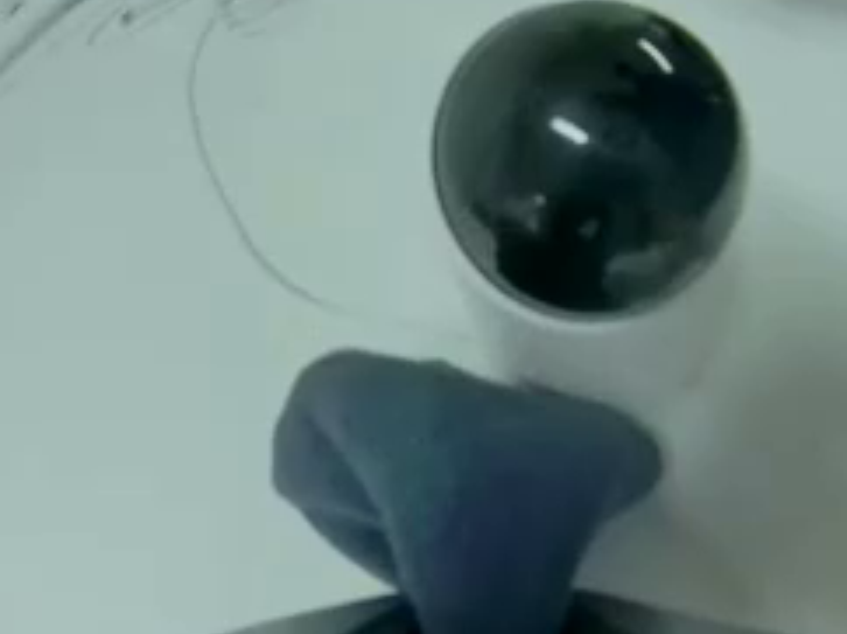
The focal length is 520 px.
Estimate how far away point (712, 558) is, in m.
0.142
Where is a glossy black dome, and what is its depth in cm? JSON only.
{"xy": [589, 155], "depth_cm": 8.2}
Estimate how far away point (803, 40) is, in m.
0.216
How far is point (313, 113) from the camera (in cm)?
27.2
